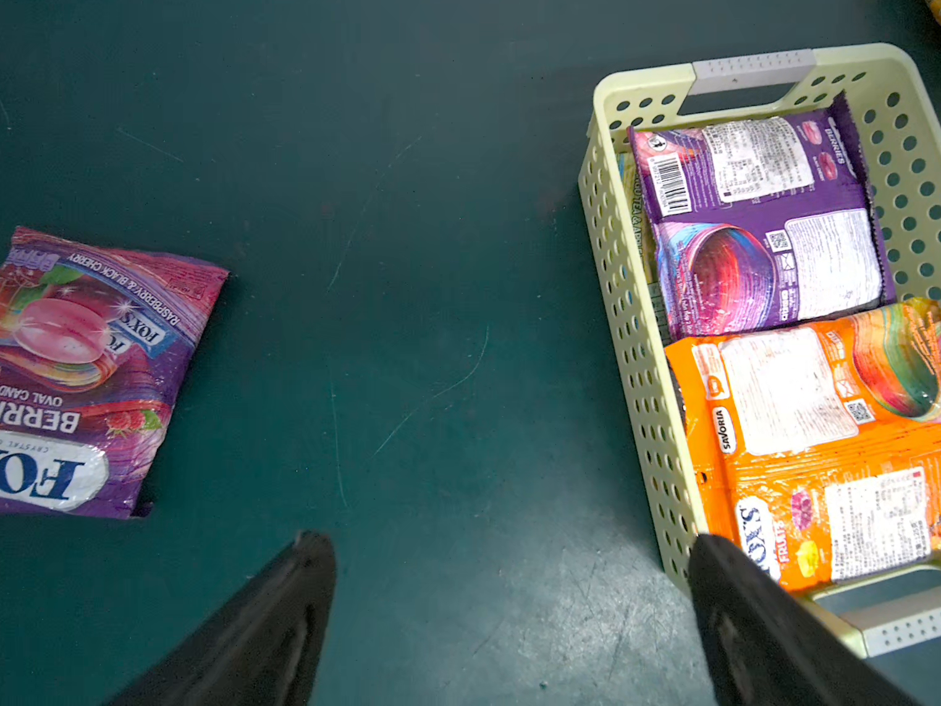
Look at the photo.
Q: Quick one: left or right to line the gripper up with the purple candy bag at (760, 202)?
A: right
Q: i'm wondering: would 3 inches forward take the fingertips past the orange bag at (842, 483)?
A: no
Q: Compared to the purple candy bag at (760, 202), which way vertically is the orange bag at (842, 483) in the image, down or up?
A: down
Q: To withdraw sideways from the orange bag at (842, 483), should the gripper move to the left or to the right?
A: left
